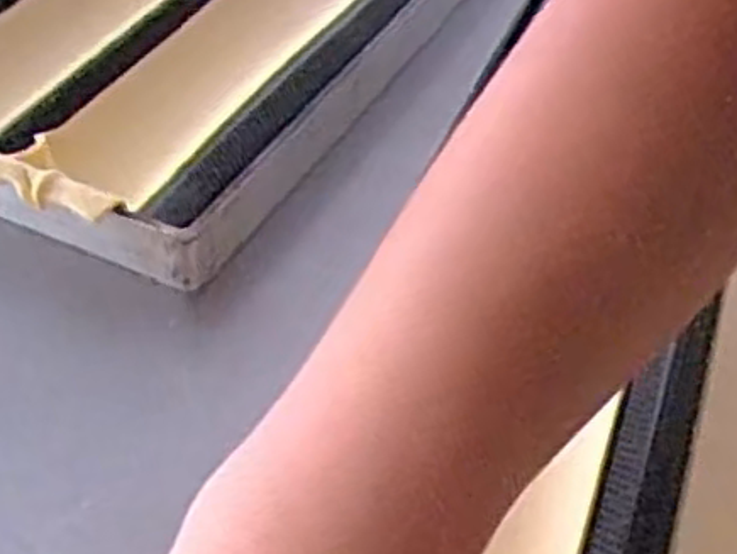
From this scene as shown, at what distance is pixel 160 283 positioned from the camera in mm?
421

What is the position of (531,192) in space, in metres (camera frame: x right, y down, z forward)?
(0.042, -0.022, 0.276)

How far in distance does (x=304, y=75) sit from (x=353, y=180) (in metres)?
0.054

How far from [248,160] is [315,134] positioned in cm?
5.0

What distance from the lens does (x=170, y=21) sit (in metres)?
0.518

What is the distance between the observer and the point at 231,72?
1.786 feet

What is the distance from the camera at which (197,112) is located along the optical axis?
53.7 cm

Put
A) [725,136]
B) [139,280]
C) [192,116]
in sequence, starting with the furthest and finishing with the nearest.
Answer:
[192,116] → [139,280] → [725,136]

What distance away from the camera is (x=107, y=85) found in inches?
19.26

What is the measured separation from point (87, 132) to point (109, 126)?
11 mm

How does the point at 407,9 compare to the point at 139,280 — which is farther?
the point at 407,9

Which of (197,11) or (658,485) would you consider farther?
(197,11)

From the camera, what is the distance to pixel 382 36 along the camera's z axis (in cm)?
51.6

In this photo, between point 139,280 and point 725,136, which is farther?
point 139,280

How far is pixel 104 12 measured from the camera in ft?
1.980

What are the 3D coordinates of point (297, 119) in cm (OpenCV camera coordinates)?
(-3.2, -7.0, 46.0)

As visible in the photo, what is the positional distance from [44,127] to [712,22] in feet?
0.964

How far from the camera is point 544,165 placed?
0.279 meters

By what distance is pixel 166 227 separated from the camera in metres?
0.399

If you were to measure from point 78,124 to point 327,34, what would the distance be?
0.432 ft

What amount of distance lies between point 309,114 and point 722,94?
0.683 feet

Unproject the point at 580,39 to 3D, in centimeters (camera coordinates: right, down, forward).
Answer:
(5.8, -6.5, 28.7)

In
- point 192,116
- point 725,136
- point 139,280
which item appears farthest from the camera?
point 192,116
